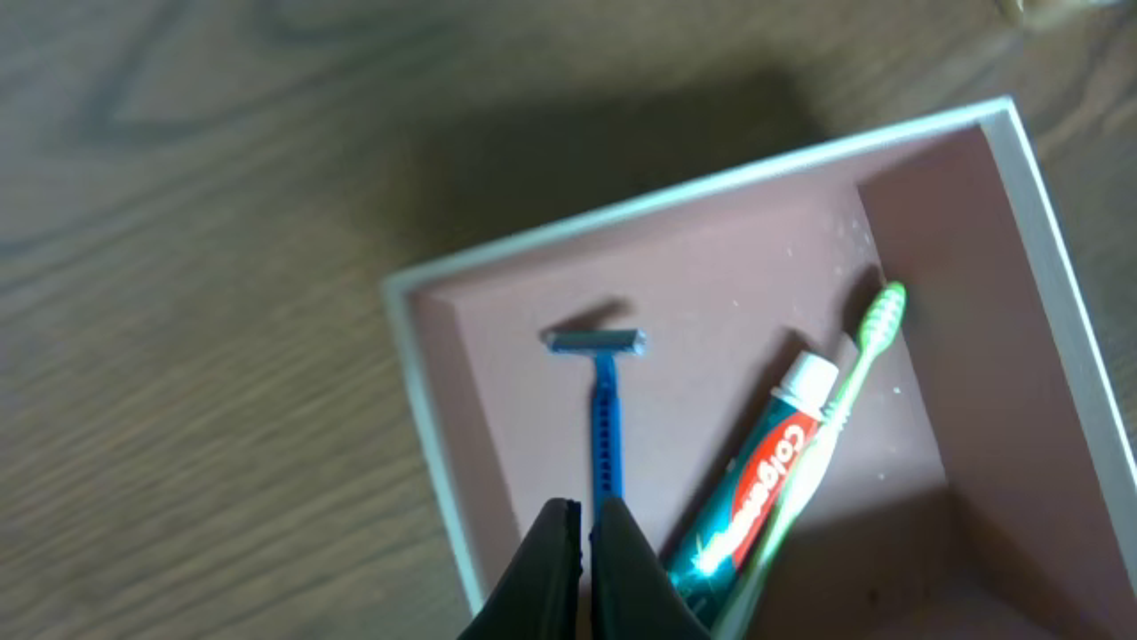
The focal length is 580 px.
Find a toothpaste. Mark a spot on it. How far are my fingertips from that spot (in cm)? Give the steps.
Where the fingertips would meet: pixel (566, 525), depth ≈ 9.5 cm
Toothpaste: pixel (704, 566), depth ≈ 23.6 cm
Ahead = object depth - fingertip depth = 23.6 - 9.5 = 14.1 cm
Right of the fingertips ≈ 5.5 cm
Down from the fingertips ≈ 6.7 cm
Distance = √(ahead² + right² + down²) = √(14.1² + 5.5² + 6.7²) = 16.6 cm
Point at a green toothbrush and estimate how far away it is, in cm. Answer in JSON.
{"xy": [878, 331], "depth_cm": 24.0}
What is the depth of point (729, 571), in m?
0.24
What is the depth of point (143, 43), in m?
0.26
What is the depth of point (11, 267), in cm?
25.7
